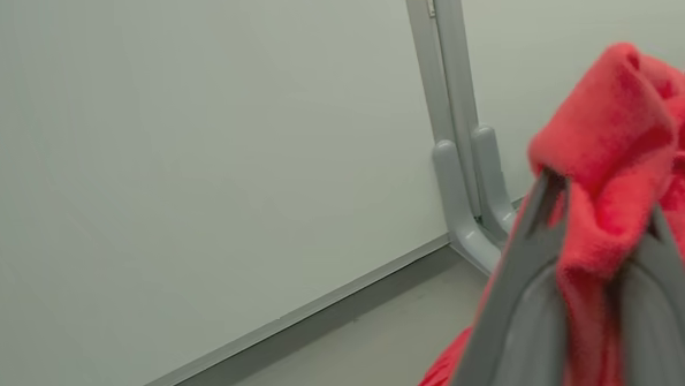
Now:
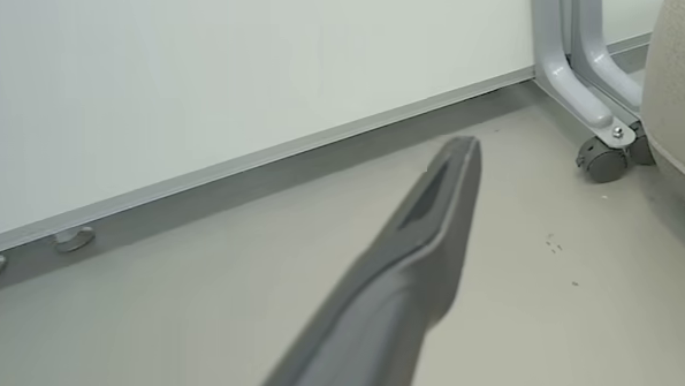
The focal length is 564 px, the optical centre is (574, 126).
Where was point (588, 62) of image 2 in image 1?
[497, 221]
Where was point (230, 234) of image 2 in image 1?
out of view
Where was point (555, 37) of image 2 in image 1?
[464, 205]
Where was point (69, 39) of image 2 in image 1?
[20, 290]
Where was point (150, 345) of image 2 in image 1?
out of view
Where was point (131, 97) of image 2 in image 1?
[77, 331]
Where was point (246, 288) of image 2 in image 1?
out of view
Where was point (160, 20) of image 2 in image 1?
[102, 259]
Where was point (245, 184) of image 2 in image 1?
out of view
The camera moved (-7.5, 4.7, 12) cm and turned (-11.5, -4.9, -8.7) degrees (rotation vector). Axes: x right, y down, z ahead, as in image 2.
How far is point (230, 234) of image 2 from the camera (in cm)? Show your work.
In image 1: out of view, so can't triangulate
Depth ≈ 64.7 cm
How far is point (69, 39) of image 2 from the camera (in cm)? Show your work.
In image 1: (20, 290)
Lens distortion: too large to triangulate
Depth ≈ 49.3 cm
